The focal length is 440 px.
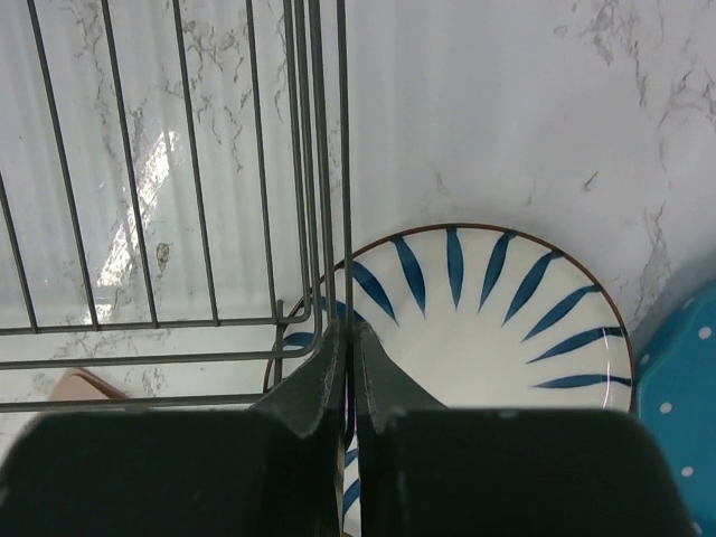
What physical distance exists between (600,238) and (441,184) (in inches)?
3.69

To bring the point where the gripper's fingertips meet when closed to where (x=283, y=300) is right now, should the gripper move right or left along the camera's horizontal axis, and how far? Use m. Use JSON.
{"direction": "left", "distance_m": 0.037}

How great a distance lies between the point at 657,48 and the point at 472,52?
0.09 meters

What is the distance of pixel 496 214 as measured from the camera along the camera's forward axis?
0.23 meters

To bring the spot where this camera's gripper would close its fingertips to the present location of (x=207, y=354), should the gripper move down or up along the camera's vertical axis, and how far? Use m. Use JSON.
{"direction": "down", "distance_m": 0.027}

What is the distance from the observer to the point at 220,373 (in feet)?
0.82

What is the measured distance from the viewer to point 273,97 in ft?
0.70

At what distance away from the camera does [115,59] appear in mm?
204

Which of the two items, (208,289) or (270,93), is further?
(208,289)

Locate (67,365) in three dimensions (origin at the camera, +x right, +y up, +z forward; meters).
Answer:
(-0.161, -0.054, 0.242)

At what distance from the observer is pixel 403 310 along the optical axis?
23.7cm

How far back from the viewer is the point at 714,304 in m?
0.24

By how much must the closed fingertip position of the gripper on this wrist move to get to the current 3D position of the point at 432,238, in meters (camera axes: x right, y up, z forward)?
(0.041, 0.037, 0.078)

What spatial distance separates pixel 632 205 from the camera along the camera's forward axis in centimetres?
23.3

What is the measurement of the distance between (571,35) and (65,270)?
28.6cm

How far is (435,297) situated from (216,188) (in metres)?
0.13

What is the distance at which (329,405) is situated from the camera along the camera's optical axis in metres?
0.08

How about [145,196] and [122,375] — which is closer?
[145,196]

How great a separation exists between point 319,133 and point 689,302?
0.23m

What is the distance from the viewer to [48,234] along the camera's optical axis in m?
0.23

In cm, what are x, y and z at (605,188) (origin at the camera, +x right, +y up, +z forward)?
(13.2, 4.3, 23.0)

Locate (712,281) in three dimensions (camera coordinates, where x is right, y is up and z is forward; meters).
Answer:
(0.201, -0.007, 0.244)

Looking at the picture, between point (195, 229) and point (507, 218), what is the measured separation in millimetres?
165

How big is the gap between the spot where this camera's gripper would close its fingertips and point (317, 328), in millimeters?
88
